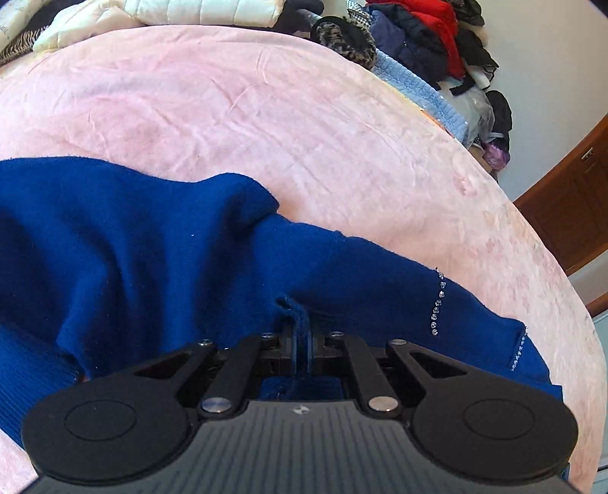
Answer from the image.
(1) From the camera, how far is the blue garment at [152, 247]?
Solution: roughly 13.9cm
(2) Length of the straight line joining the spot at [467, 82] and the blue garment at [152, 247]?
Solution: roughly 179.1cm
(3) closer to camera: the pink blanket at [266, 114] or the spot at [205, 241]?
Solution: the spot at [205, 241]
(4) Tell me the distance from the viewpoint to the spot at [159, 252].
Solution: roughly 14.1cm
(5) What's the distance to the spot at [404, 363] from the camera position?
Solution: roughly 7.8cm
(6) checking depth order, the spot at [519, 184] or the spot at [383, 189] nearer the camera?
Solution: the spot at [383, 189]
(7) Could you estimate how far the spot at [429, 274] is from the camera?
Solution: roughly 18.5cm
